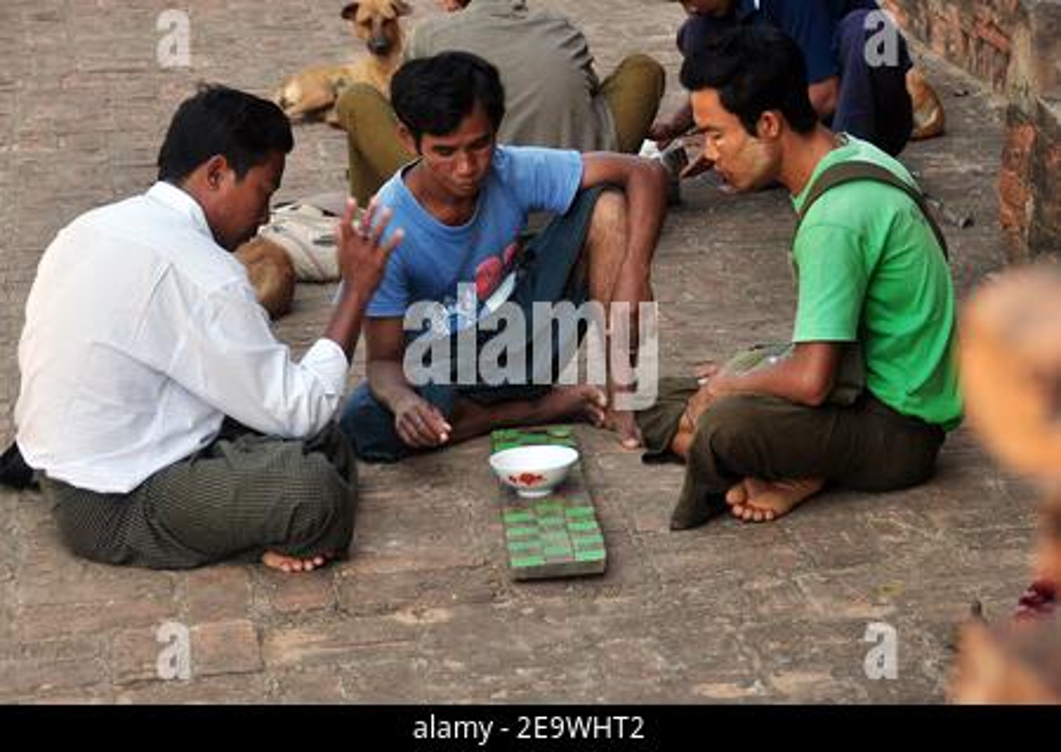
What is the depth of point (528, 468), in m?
4.953
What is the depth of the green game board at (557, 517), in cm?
472.3
